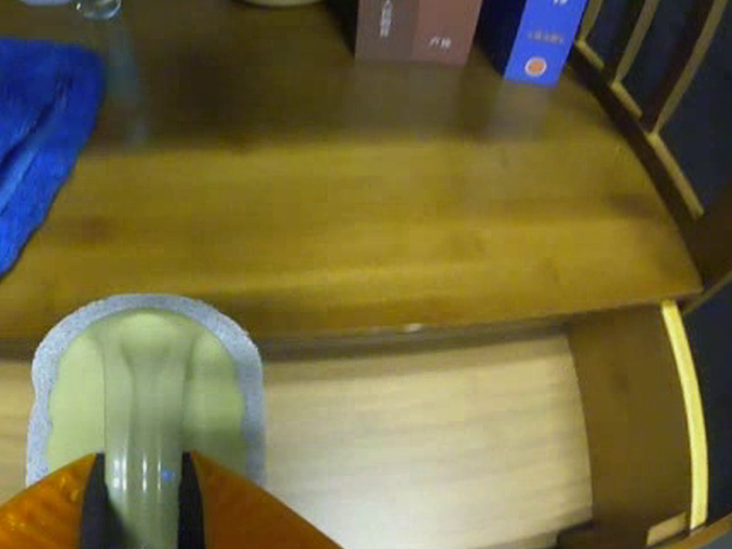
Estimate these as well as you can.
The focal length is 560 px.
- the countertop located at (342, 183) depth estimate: 27.1 centimeters
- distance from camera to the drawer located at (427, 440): 32.1 centimeters
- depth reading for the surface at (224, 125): 28.1 centimeters
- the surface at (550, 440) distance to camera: 33.1 centimeters
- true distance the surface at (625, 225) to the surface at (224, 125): 23.0 centimeters
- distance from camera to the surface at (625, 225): 28.8 centimeters
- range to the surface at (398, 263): 25.3 centimeters
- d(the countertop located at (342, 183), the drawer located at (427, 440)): 17.7 centimeters
